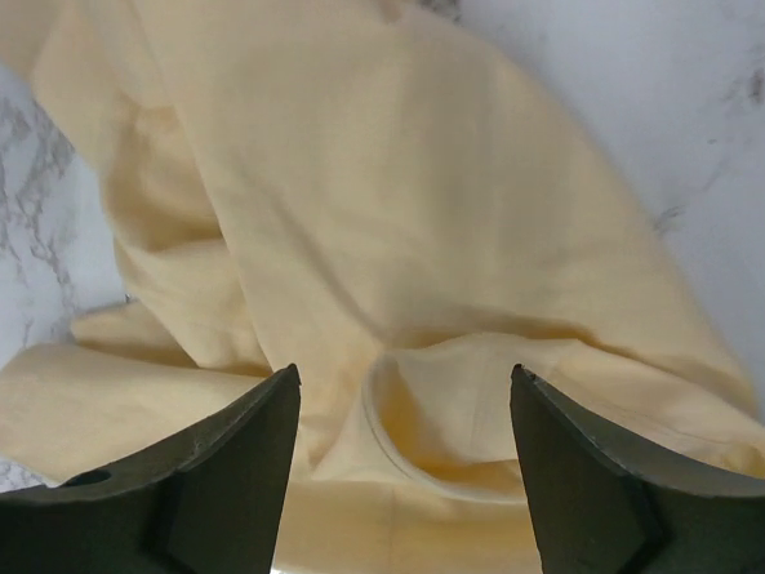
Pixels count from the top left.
Which way should I jog the tool to line it up with the yellow cloth @ (348, 196), left or right? left
What is the projected distance from the fingertips to the yellow cloth @ (348, 196) along the approach direction (cm)? 6.9
